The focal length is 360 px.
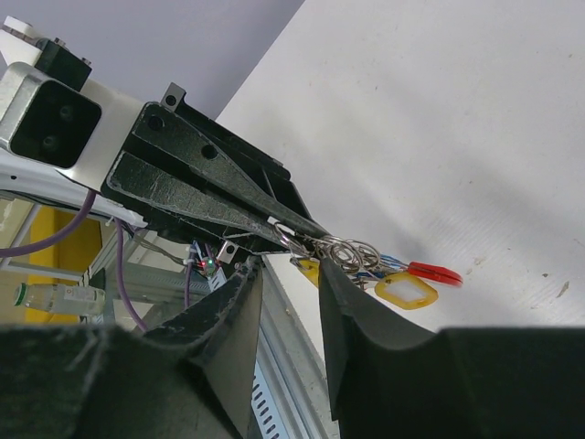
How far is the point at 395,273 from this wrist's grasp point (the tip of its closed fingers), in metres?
0.062

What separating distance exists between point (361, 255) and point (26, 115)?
0.174 meters

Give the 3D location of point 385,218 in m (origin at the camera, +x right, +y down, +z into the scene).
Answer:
(0.106, -0.005, 0.412)

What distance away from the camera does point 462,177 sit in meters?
0.367

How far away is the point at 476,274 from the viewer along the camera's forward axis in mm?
332

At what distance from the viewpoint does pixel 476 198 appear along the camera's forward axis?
1.155 feet

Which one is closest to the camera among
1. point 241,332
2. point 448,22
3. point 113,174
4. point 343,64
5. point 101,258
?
point 241,332

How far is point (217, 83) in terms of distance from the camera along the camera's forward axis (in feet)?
2.434

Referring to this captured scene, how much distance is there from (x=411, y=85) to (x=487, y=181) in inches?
6.54

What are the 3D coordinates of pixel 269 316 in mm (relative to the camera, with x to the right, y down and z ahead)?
(-34, 130, 489)

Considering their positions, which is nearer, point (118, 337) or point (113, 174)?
point (118, 337)

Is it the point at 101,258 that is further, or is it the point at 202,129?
the point at 101,258

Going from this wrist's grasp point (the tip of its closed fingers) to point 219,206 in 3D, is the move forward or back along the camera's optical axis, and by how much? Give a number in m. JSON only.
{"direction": "forward", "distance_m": 0.041}

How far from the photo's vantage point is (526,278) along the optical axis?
305 millimetres

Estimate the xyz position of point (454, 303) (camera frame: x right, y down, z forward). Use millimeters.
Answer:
(154, 77, 338)

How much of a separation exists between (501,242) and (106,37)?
2.220 feet

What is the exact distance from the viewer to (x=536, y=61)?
13.88 inches

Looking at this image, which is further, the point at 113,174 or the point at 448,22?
the point at 448,22

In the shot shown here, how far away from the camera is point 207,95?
751mm

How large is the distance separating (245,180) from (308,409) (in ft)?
1.071

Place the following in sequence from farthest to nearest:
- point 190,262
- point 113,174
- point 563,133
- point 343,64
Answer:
point 190,262
point 343,64
point 563,133
point 113,174

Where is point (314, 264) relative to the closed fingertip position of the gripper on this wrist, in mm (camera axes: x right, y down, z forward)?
(12, 4, 28)

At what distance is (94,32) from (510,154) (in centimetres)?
65.5

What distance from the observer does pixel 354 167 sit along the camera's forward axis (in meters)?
0.464

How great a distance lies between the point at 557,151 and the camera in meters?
0.318

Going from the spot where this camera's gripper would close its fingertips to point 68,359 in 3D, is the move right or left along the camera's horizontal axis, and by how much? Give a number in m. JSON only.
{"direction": "left", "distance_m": 0.019}

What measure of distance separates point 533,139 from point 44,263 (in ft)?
8.831
